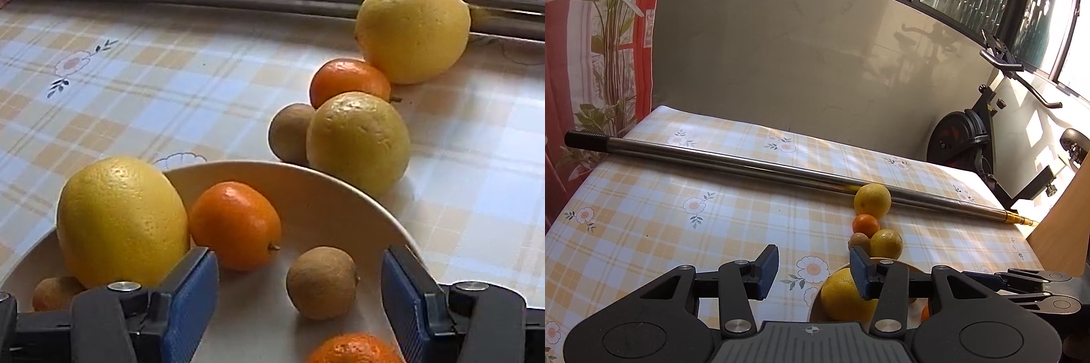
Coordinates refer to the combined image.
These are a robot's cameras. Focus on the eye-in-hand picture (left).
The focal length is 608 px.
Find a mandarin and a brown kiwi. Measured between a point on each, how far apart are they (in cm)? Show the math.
Mandarin: pixel (234, 225), depth: about 23.9 cm
Brown kiwi: pixel (323, 282), depth: about 21.9 cm
Offset in the image plane: about 3.9 cm
Depth offset = 23.9 - 21.9 = 2.0 cm
Total distance = sqrt(offset in the image plane^2 + depth offset^2) = sqrt(3.9^2 + 2.0^2) = 4.4 cm
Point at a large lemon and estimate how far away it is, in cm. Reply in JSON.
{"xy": [123, 222], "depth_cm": 22.7}
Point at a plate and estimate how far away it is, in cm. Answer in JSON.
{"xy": [366, 208], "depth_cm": 23.7}
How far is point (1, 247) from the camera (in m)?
0.307
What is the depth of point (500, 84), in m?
0.315
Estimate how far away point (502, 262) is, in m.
0.233
